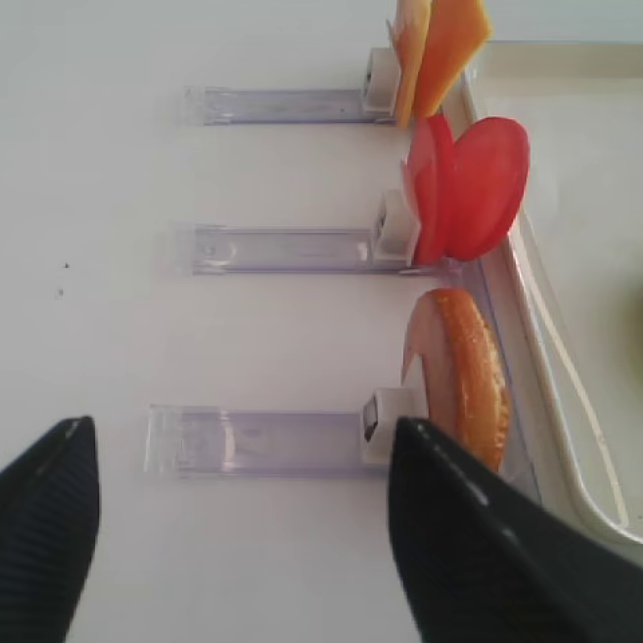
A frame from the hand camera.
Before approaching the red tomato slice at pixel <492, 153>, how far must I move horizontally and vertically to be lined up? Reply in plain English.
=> To line the gripper up with the red tomato slice at pixel <492, 153>, it should move 13.5 centimeters right and 1.1 centimeters up.
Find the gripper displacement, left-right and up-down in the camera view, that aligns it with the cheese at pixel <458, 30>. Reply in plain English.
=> The horizontal and vertical correction to target the cheese at pixel <458, 30> is 13.8 centimeters right and 7.2 centimeters up.
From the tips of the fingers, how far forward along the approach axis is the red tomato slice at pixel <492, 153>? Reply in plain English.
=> The forward distance from the fingertips along the gripper's pointing direction to the red tomato slice at pixel <492, 153> is 24.6 centimeters.
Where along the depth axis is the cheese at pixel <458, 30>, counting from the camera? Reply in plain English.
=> The z-distance from the camera to the cheese at pixel <458, 30> is 40.6 centimeters.
